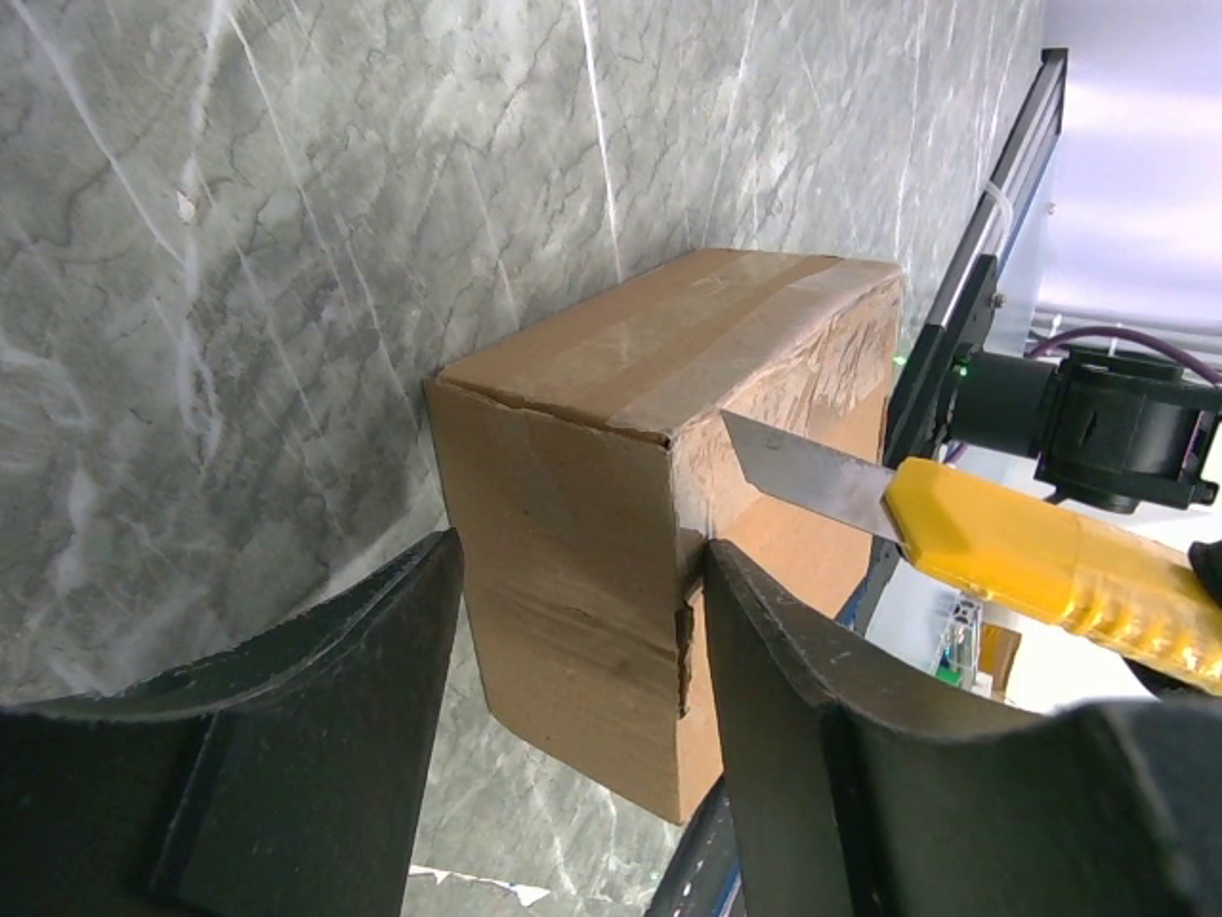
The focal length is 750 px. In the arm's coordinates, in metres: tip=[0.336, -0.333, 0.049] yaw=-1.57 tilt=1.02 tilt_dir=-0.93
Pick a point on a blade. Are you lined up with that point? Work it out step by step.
Blade: at (804, 472)
Where the gripper would land if lowered straight down: (578, 552)
Gap right in the image ≈ 0.010 m
Gap up in the image ≈ 0.024 m
Image right, in the arm's axes = (cos(yaw), sin(yaw)) = (cos(-1.57), sin(-1.57)) = (0.001, -1.000)
Image up, in the arm's axes = (-sin(yaw), cos(yaw)) = (1.000, 0.001)
Move = gap right · image right + gap up · image up = 0.010 · (0.001, -1.000) + 0.024 · (1.000, 0.001) = (0.024, -0.010) m
Goal = tip + move = (0.336, -0.333) + (0.024, -0.010) = (0.360, -0.343) m
Distance to move = √(0.024² + (-0.010)²) = 0.026 m
Lined up (within 0.02 m)? 0.026 ≥ 0.02, so no
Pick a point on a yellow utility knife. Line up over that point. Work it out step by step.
Yellow utility knife: at (1079, 574)
Where the gripper would land if lowered straight down: (578, 552)
Gap right in the image ≈ 0.016 m
Gap up in the image ≈ 0.016 m (measured parallel to the ground, though from here the point appears below the landing spot)
Image right, in the arm's axes = (cos(yaw), sin(yaw)) = (cos(-1.57), sin(-1.57)) = (0.001, -1.000)
Image up, in the arm's axes = (-sin(yaw), cos(yaw)) = (1.000, 0.001)
Move = gap right · image right + gap up · image up = 0.016 · (0.001, -1.000) + 0.016 · (1.000, 0.001) = (0.016, -0.016) m
Goal = tip + move = (0.336, -0.333) + (0.016, -0.016) = (0.352, -0.349) m
Distance to move = √(0.016² + (-0.016)²) = 0.023 m
Lined up before moving (within 0.02 m)? 0.023 ≥ 0.02, so no
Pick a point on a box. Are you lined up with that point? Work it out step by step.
Box: at (592, 476)
Where the gripper would land if lowered straight down: (578, 552)
Gap right in the image ≈ -0.005 m
Gap up in the image ≈ 0.019 m
Image right, in the arm's axes = (cos(yaw), sin(yaw)) = (cos(-1.57), sin(-1.57)) = (0.001, -1.000)
Image up, in the arm's axes = (-sin(yaw), cos(yaw)) = (1.000, 0.001)
Move = gap right · image right + gap up · image up = -0.005 · (0.001, -1.000) + 0.019 · (1.000, 0.001) = (0.019, 0.005) m
Goal = tip + move = (0.336, -0.333) + (0.019, 0.005) = (0.355, -0.328) m
Distance to move = √(0.019² + 0.005²) = 0.01965 m
Lined up (within 0.02 m)? 0.01965 < 0.02, so yes
